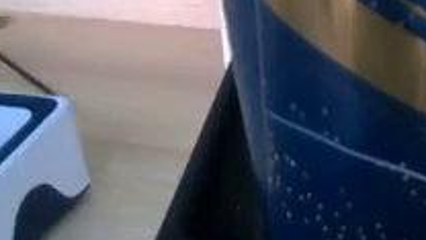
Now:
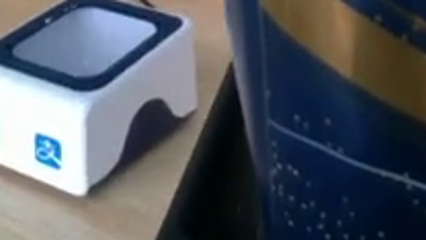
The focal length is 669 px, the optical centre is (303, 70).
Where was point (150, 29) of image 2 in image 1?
[25, 116]
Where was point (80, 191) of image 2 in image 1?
out of view
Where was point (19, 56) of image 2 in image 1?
out of view
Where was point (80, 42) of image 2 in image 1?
out of view
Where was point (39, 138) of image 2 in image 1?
out of view
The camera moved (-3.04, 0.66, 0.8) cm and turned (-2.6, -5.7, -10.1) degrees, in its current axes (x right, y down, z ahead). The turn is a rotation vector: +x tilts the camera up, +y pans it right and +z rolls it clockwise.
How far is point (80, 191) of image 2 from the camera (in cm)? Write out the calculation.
Same point in image 1: out of view, so can't triangulate
Estimated depth ≈ 31.9 cm
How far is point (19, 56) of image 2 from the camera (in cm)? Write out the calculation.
Same point in image 1: out of view, so can't triangulate
Estimated depth ≈ 32.6 cm
